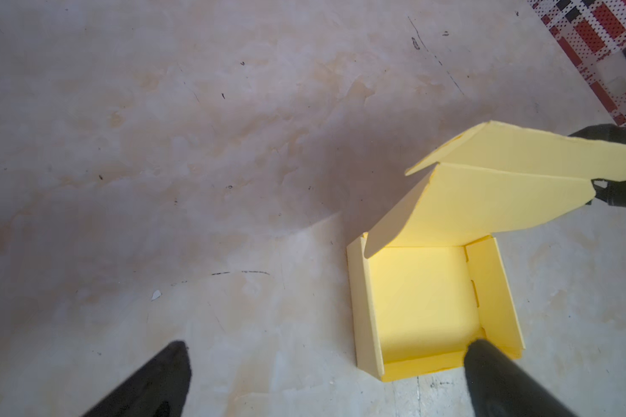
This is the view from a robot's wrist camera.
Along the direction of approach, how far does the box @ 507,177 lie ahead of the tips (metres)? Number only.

0.106

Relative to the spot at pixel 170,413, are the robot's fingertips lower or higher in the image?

higher

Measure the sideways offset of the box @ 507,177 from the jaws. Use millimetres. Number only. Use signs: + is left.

-117

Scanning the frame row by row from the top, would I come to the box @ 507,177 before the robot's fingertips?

yes

